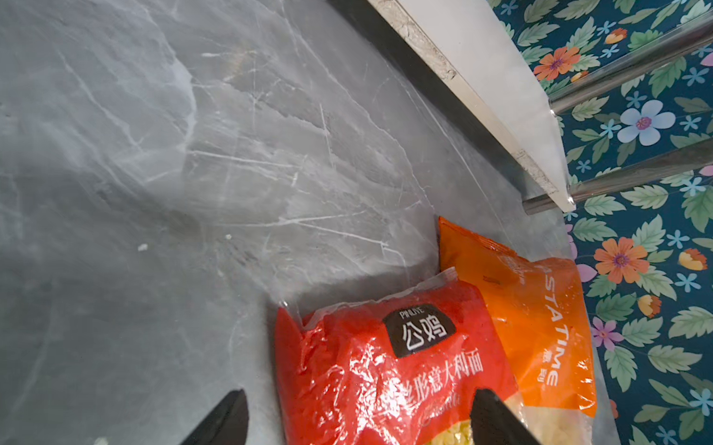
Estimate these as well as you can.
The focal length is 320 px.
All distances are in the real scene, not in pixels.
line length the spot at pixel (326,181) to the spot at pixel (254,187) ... 5.8 cm
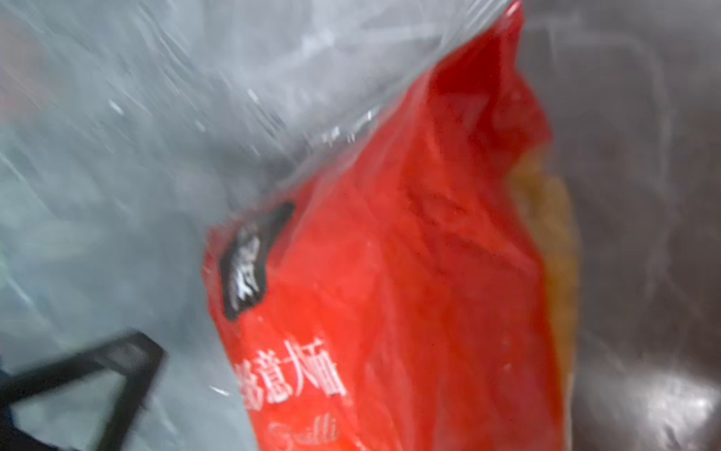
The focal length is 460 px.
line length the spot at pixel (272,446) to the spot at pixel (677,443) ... 10.9 cm
